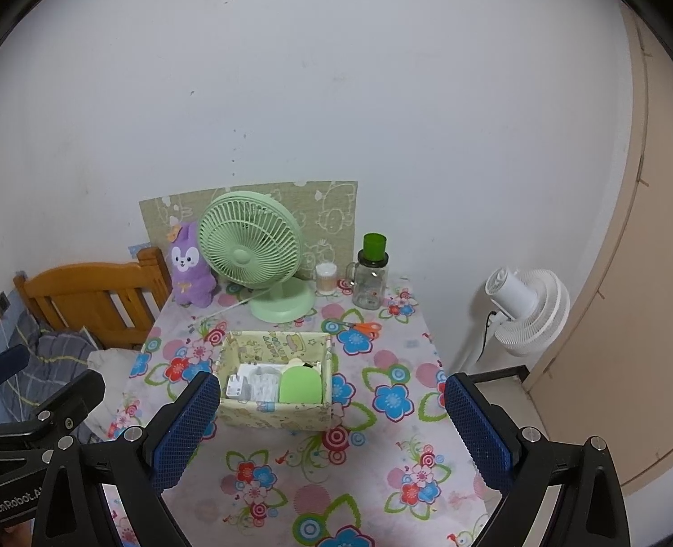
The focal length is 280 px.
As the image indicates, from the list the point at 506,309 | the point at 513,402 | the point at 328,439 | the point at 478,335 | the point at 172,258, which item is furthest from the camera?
the point at 513,402

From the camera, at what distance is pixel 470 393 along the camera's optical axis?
0.088m

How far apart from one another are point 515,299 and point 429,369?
36.6cm

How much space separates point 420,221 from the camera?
0.727 m

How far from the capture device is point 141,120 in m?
0.486

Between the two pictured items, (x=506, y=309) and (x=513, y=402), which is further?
(x=513, y=402)

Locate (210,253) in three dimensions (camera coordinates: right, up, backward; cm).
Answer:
(-24.6, 4.2, -50.6)

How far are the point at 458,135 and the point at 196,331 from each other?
0.820m

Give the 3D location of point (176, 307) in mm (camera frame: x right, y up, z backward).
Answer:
(-451, -87, -684)

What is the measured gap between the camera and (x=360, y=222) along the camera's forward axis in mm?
721

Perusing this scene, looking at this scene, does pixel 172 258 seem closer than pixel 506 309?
Yes

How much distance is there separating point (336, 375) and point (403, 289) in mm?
344

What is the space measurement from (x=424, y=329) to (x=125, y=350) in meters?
0.849

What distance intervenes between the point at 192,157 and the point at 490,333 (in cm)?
99.5

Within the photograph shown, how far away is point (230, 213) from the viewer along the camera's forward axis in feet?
1.492

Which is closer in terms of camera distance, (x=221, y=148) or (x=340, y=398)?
(x=340, y=398)

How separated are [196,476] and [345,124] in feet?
2.522

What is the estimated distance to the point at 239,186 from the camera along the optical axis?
24.98 inches

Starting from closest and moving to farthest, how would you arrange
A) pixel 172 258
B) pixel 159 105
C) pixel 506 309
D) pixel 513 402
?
pixel 159 105 < pixel 172 258 < pixel 506 309 < pixel 513 402

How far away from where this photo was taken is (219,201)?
0.451m

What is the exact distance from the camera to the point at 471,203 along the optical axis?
70.0cm

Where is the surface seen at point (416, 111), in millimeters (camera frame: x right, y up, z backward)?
(188, 388, -558)

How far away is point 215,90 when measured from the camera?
48.8 centimetres
